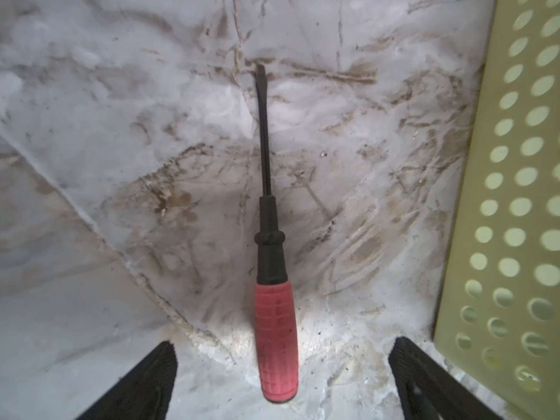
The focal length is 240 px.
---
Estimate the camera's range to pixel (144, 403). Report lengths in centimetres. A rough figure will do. 7 cm.
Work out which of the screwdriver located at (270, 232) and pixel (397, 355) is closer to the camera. Pixel (397, 355).
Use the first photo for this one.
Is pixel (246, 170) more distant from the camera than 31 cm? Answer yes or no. No.
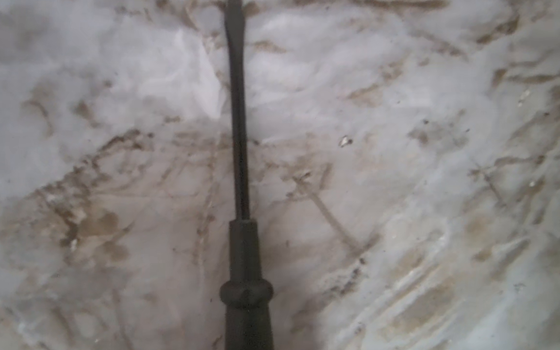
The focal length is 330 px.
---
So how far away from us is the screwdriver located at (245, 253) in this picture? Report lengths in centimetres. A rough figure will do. 9 cm.
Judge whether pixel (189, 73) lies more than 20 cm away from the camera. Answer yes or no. No.
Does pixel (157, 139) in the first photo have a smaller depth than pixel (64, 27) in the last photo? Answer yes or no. No.
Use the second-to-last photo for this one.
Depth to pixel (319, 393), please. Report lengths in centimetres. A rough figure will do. 14 cm.
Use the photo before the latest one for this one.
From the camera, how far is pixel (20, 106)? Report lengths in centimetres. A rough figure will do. 11 cm.
